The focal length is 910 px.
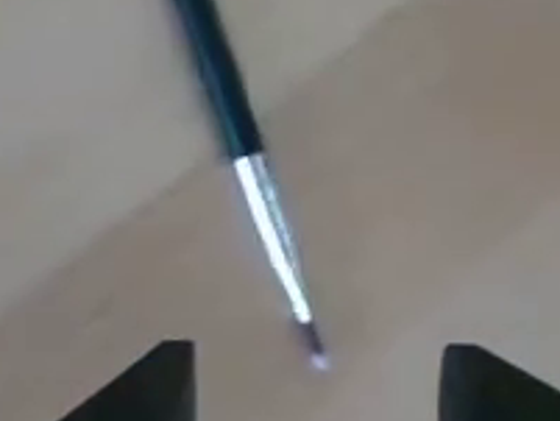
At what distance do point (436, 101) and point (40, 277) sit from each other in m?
0.079

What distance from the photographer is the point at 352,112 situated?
16.6cm

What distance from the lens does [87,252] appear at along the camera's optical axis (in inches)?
5.93

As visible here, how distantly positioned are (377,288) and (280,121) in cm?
3.5

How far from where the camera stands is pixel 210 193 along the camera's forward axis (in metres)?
0.157

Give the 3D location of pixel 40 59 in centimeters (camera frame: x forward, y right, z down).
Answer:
(15.0, -4.0, -2.5)

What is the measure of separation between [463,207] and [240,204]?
0.142ft

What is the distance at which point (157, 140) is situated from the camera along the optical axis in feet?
0.509

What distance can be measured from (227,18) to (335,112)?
0.084 ft

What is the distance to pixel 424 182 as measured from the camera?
0.169m

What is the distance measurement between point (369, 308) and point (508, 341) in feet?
0.096

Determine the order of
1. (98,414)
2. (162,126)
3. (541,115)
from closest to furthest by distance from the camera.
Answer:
1. (98,414)
2. (162,126)
3. (541,115)

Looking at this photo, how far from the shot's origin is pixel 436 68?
171 millimetres

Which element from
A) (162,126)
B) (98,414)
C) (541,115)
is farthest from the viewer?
(541,115)

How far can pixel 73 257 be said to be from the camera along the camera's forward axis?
15.0cm

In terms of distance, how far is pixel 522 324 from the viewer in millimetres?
174

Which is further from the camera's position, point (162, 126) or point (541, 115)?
point (541, 115)

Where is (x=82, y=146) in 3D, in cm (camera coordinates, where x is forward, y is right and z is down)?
(15.1, -3.3, -1.1)

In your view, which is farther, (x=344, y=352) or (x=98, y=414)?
(x=344, y=352)

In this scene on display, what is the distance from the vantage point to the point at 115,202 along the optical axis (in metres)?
0.152

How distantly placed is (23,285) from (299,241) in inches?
1.90

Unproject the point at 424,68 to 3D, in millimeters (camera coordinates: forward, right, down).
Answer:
(171, 27, -26)
